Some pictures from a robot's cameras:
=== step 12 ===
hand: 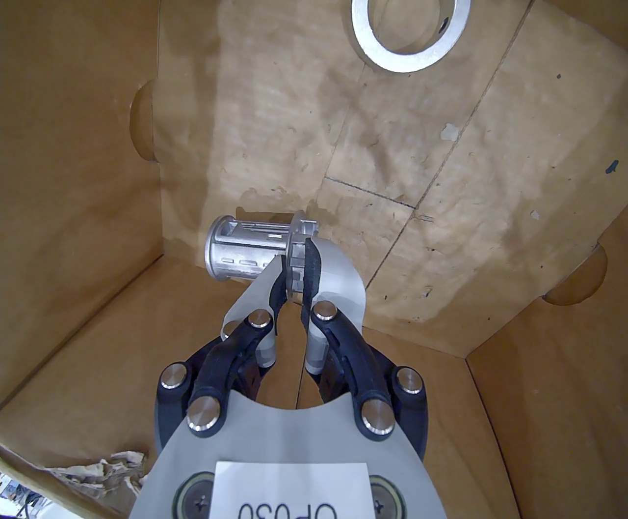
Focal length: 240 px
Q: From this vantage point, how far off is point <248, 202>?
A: Around 23.1 inches
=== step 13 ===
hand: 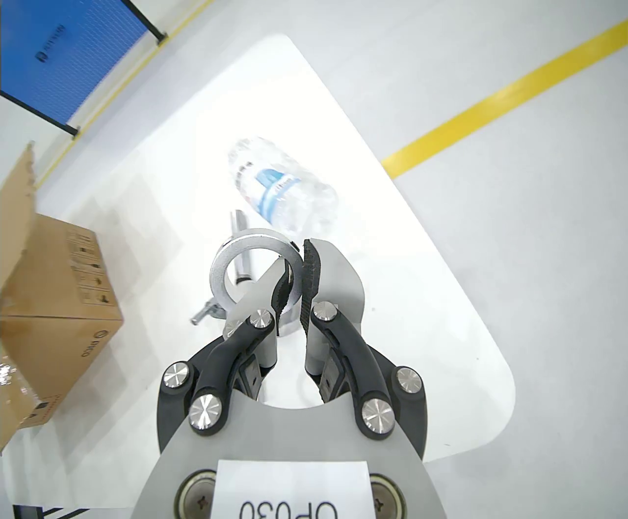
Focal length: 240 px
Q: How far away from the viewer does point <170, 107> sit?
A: Around 67.2 inches
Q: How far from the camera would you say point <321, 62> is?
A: Around 47.7 inches
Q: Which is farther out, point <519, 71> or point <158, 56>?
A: Point <158, 56>
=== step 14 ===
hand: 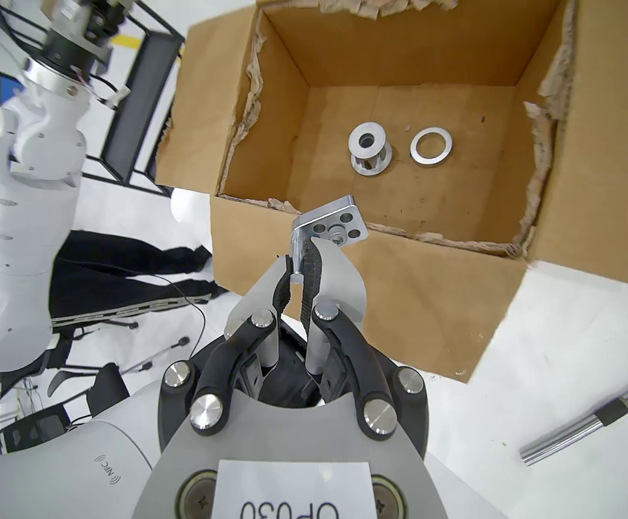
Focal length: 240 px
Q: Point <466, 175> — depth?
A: Around 11.6 inches
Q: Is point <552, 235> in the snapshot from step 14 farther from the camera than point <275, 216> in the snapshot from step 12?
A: Nope
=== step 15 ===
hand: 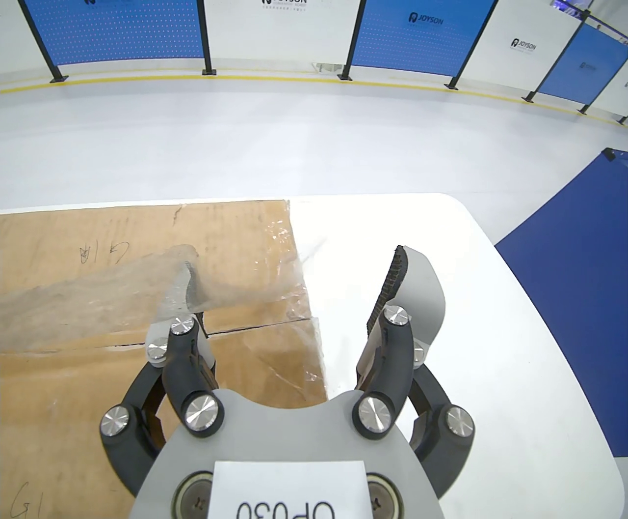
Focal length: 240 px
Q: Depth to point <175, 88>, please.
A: Around 79.1 inches
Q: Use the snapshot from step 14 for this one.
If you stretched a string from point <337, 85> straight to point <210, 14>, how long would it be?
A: Around 65.9 inches
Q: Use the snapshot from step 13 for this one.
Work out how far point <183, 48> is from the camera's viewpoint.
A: Around 73.6 inches
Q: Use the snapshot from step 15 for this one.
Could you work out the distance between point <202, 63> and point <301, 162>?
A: Around 63.7 inches
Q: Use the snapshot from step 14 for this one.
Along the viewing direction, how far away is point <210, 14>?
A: Around 53.8 inches
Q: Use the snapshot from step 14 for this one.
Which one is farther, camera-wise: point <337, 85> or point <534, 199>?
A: Point <337, 85>
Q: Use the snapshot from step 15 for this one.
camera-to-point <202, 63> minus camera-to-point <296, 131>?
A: Around 13.9 inches
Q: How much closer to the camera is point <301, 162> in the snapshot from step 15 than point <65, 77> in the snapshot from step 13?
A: 15.5 inches
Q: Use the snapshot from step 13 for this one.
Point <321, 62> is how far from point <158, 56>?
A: Around 71.1 inches
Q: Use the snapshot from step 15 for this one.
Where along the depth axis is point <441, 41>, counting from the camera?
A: Around 95.0 inches
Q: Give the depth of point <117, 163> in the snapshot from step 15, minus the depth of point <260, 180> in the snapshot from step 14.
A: 41.3 inches
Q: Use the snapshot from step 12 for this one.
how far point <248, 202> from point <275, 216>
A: Around 2.9 inches
